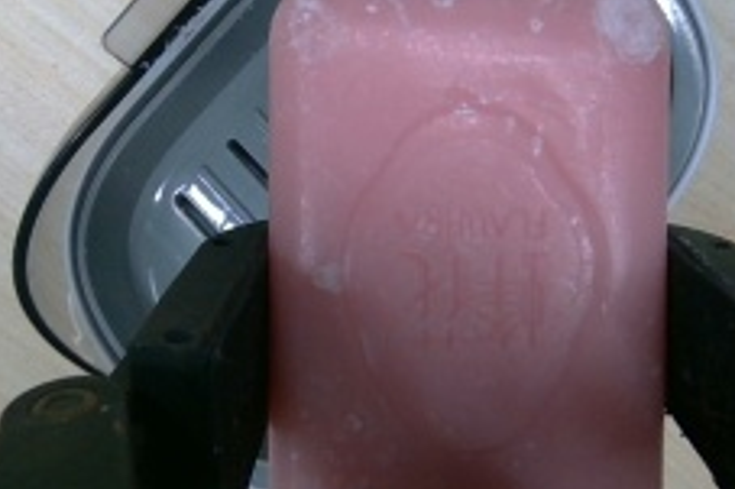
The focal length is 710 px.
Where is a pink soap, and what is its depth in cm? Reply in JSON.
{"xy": [471, 111], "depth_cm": 8.4}
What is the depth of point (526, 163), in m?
0.084
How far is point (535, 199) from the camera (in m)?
0.084
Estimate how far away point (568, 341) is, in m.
0.086
